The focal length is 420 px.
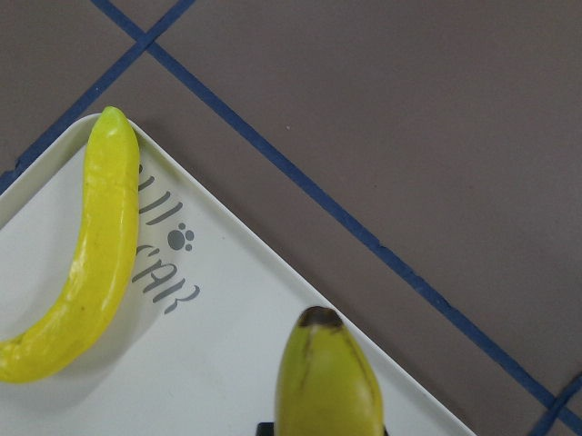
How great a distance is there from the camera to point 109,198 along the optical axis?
27.5cm

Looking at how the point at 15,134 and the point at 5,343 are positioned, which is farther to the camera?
the point at 15,134

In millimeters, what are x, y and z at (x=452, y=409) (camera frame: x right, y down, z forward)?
(112, 132, 295)

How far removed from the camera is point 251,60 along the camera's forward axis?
32.5 centimetres

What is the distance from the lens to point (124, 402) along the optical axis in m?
0.289

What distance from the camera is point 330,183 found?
31.4 cm

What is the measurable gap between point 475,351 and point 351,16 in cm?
26.8

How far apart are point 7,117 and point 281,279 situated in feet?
0.780

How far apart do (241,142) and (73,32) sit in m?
0.158

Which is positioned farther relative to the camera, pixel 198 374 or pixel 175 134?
pixel 175 134

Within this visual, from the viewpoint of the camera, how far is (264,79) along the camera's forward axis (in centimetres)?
32.3

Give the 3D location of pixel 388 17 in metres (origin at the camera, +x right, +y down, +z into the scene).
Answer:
(0.076, -0.159, 0.331)

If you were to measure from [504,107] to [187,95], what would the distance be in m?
0.241

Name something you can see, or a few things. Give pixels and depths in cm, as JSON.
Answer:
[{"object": "lettering", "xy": [164, 264], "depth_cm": 30.2}]

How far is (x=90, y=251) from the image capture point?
26.9cm

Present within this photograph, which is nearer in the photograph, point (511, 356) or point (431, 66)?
point (511, 356)

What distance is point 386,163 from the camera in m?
0.316

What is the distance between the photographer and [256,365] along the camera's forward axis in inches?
11.59
